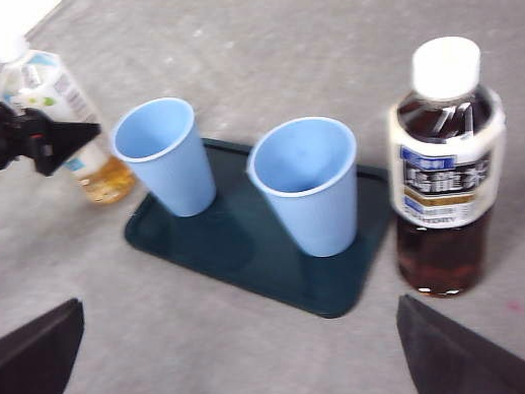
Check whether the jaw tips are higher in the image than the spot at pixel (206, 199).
no

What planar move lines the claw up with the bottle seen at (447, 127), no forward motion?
10.8 centimetres right and 2.1 centimetres up

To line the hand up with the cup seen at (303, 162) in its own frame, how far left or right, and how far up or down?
5.6 centimetres right and 4.3 centimetres down

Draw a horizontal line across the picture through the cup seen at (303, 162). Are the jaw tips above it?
no

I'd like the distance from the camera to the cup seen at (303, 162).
40.8 centimetres

